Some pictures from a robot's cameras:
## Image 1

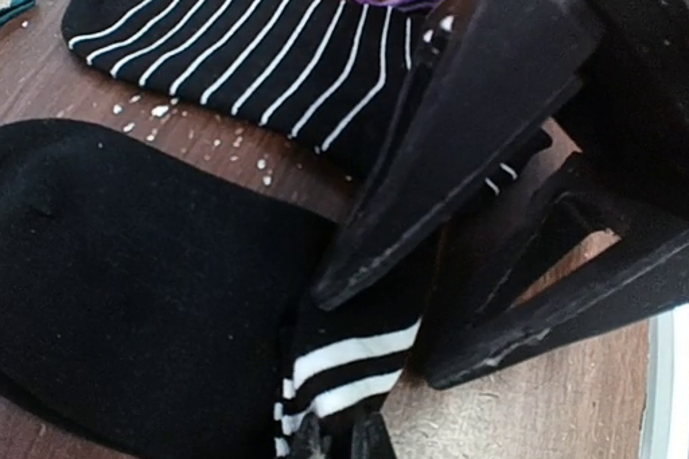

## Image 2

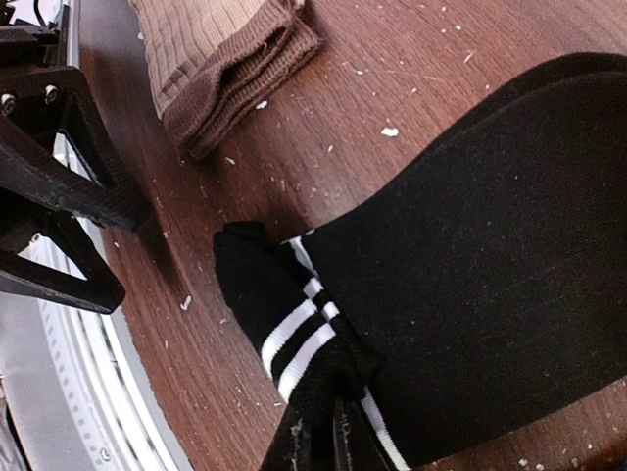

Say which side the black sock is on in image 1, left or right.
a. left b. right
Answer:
a
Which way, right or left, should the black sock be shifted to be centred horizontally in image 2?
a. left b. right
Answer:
a
